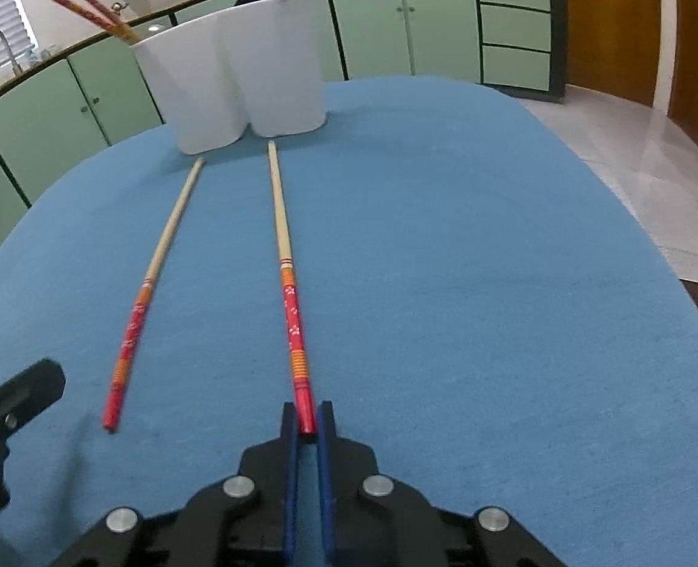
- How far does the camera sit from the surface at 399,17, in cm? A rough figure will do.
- 150 centimetres
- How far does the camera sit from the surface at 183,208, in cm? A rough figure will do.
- 24 centimetres
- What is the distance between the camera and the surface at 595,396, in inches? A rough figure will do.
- 5 inches
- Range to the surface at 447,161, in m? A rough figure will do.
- 0.24 metres
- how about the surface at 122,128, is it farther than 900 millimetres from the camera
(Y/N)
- Y
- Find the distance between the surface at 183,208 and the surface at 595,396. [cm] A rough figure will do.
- 27 centimetres
